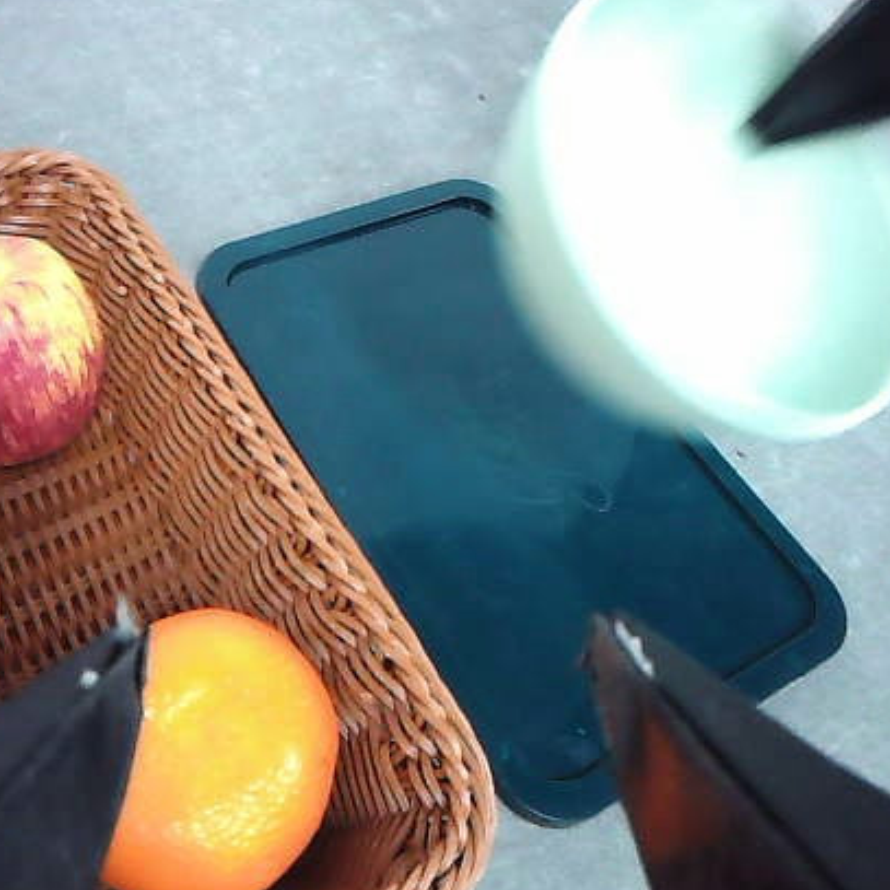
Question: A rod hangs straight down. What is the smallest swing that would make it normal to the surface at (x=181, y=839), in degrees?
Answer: Approx. 36°.

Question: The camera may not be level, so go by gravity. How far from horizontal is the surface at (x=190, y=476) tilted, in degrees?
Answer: Approx. 66°.

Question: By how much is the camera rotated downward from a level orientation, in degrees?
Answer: Approx. 54°.

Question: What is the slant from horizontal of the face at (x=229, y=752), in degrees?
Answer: Approx. 4°.

